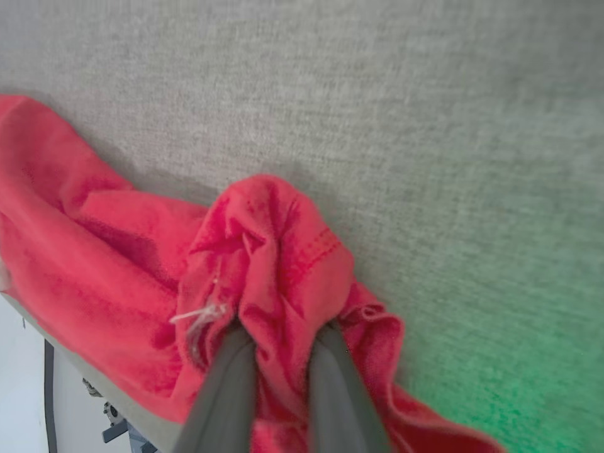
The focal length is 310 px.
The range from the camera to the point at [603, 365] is 66 mm.
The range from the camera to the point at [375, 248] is 86 mm.
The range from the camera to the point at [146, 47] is 123 mm.
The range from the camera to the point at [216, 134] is 108 mm.
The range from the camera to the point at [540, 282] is 70 mm.
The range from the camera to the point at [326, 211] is 91 mm.
